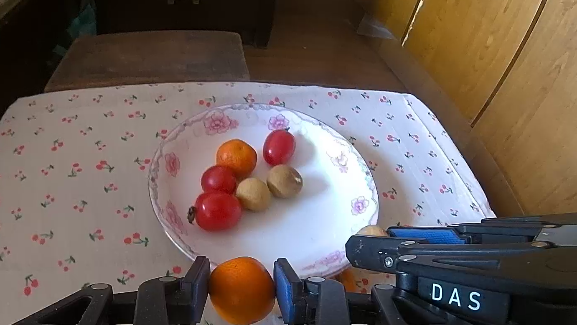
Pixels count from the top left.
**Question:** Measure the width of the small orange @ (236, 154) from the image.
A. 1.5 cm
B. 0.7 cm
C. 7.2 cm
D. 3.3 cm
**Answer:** D

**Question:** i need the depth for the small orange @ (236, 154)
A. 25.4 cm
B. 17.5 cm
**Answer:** A

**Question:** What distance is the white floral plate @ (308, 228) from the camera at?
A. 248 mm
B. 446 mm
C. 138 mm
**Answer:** A

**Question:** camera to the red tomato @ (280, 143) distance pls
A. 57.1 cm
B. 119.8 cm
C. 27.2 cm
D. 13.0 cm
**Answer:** C

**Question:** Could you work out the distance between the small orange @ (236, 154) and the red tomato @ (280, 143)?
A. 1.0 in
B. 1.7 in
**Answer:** B

